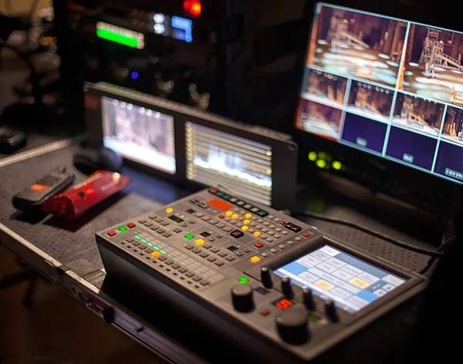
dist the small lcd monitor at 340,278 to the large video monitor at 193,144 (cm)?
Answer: 46.7 centimetres
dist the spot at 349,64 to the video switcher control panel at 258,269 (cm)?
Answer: 45.3 centimetres
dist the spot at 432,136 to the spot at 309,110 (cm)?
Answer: 25.1 centimetres
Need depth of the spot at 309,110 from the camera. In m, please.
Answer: 1.683 metres
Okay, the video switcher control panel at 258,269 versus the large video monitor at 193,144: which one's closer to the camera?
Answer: The video switcher control panel
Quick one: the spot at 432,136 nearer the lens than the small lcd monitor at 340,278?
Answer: Nope
